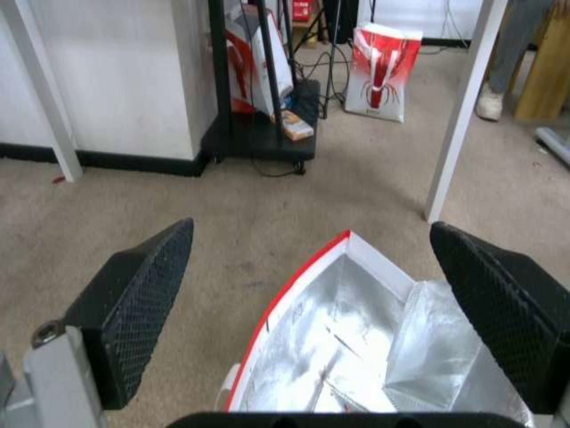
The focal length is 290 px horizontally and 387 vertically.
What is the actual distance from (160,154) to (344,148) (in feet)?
2.405

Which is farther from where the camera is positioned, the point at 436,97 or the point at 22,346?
the point at 436,97

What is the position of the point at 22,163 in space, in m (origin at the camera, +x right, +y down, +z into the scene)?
(-1.005, -0.145, 1.093)

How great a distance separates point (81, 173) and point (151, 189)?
11.44 inches

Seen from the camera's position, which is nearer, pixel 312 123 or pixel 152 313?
pixel 152 313

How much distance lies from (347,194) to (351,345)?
59.5 cm

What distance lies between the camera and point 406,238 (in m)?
0.853

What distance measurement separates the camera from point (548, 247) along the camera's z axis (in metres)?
0.835

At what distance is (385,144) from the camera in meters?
1.264

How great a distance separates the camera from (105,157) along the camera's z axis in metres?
1.060

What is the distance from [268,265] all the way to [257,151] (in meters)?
0.390

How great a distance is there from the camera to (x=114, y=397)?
70mm

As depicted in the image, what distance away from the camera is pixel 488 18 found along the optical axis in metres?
0.628

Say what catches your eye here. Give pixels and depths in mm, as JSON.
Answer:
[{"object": "black cart", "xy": [261, 136], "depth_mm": 1099}]

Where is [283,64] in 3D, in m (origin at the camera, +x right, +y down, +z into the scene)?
(-0.008, -0.444, 1.137)

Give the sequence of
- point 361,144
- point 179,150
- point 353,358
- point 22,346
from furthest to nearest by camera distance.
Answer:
point 361,144, point 179,150, point 22,346, point 353,358

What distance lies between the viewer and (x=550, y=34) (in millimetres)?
1343

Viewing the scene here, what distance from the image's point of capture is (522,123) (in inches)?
57.07
